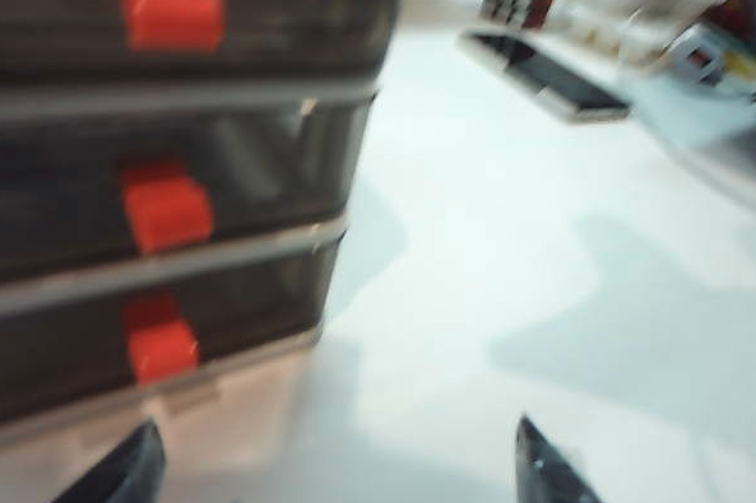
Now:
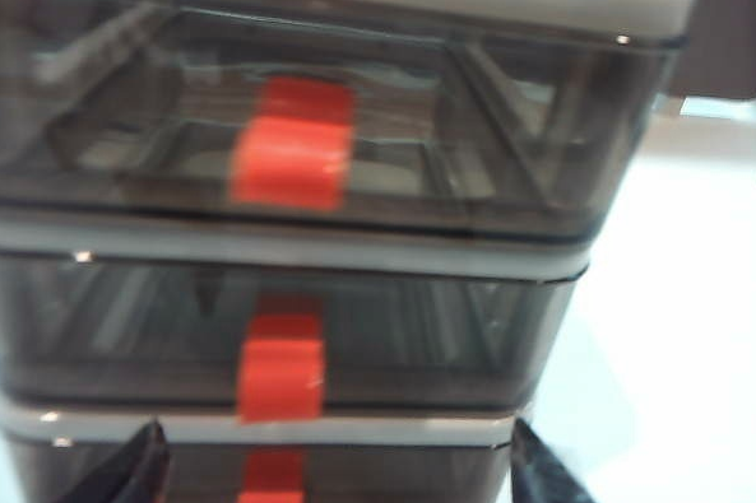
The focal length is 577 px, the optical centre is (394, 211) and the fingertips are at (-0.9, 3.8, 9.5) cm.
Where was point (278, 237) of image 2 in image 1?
[153, 86]
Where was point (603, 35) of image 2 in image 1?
out of view
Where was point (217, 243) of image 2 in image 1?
[100, 98]
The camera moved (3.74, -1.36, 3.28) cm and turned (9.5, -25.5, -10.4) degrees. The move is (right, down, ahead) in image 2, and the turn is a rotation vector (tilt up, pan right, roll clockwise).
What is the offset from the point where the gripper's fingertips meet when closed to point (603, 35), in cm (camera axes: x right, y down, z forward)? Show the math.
In image 1: out of view, so can't triangulate
Depth by eye ≈ 9.3 cm
Right of the camera = (x − centre x) × depth / focal length = (603 − 394) × 9.3 / 577 = 3.4 cm
Down from the camera = (y − centre y) × depth / focal length = (35 − 211) × 9.3 / 577 = -2.8 cm
From the fingertips = (right, down, depth) − fingertips = (3.4, -2.8, 9.3) − (-0.9, 3.8, 9.5) = (4.3, -6.6, -0.2) cm
Between the fingers? no
